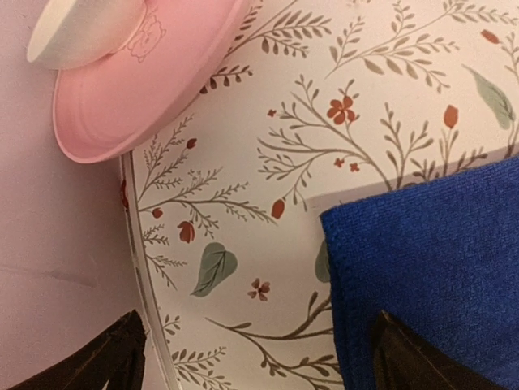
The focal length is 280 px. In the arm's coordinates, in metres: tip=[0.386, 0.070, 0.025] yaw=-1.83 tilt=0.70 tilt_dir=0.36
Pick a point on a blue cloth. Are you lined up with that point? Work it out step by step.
Blue cloth: at (426, 253)
Where the gripper would land if lowered vertically: (281, 313)
Error right in the image ≈ 0.060 m
Error up in the image ≈ 0.027 m
Image right, in the arm's axes = (cos(yaw), sin(yaw)) = (cos(-1.83), sin(-1.83)) = (-0.256, -0.967)
Image up, in the arm's axes = (-sin(yaw), cos(yaw)) = (0.967, -0.256)
Move = error right * image right + error up * image up = 0.060 * (-0.256, -0.967) + 0.027 * (0.967, -0.256) = (0.011, -0.065) m
Goal = tip + move = (0.386, 0.070) + (0.011, -0.065) = (0.397, 0.005) m
Distance to move = sqrt(0.011^2 + (-0.065)^2) = 0.066 m
Lined up (within 0.02 m)? 0.066 >= 0.02, so no
